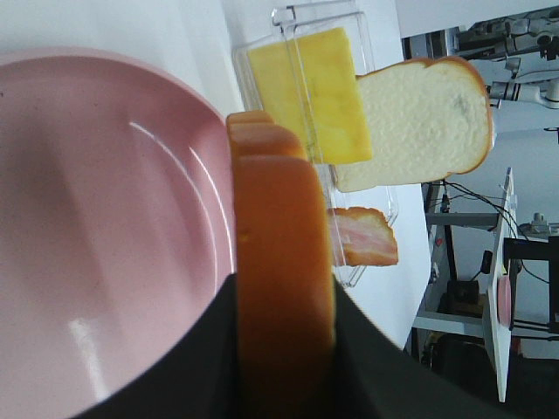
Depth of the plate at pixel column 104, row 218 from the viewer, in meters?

0.196

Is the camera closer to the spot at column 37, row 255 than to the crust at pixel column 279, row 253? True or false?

false

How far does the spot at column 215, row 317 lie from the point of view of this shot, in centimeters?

9.2

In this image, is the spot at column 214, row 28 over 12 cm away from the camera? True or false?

true

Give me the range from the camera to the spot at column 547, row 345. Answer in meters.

2.874

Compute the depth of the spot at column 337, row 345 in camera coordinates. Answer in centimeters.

8.6

